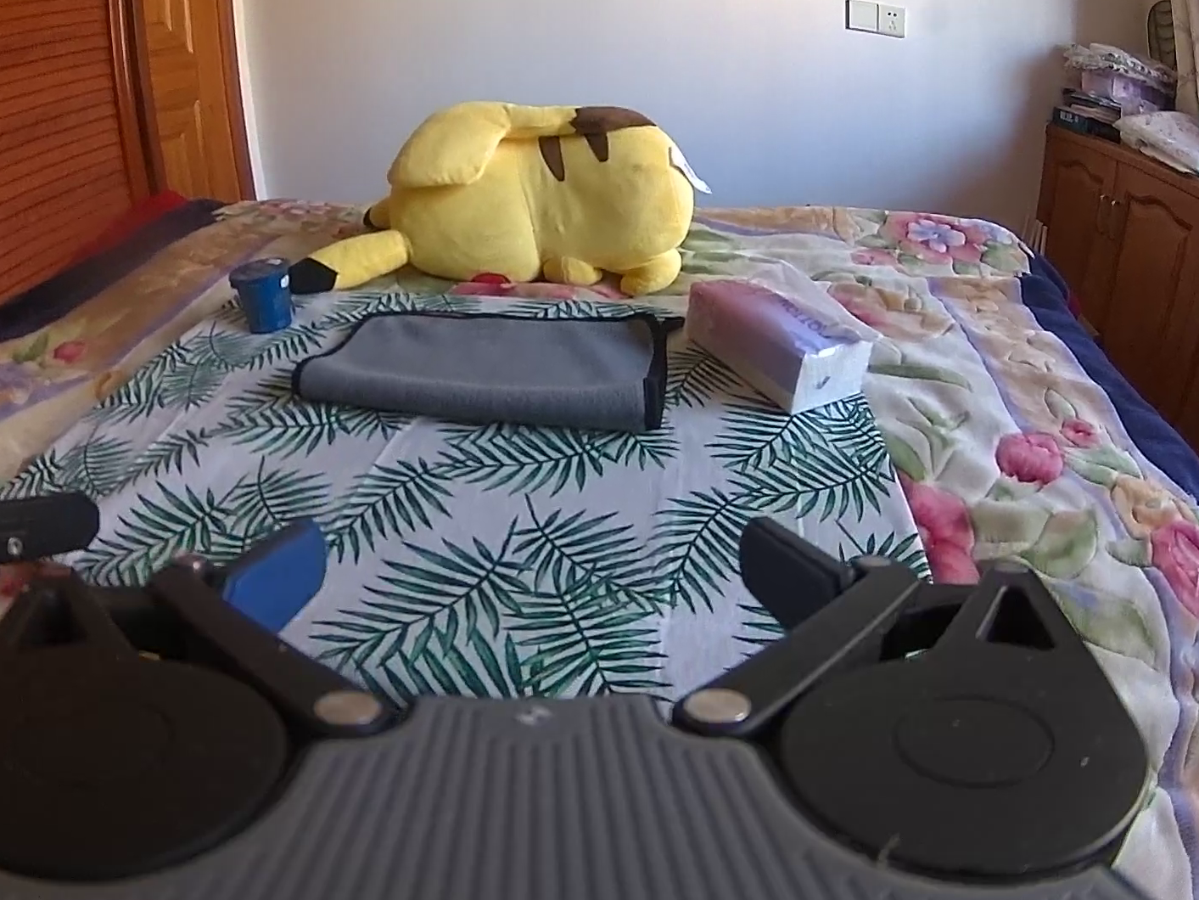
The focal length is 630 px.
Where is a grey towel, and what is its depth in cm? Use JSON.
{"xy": [479, 368], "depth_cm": 52.9}
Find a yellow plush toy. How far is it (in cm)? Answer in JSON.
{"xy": [497, 188], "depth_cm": 73.4}
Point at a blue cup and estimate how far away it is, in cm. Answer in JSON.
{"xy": [261, 280], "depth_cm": 60.1}
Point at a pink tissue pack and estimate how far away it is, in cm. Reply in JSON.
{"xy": [770, 327], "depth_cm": 47.5}
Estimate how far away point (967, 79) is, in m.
1.294
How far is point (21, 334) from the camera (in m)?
0.592
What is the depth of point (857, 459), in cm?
41.3
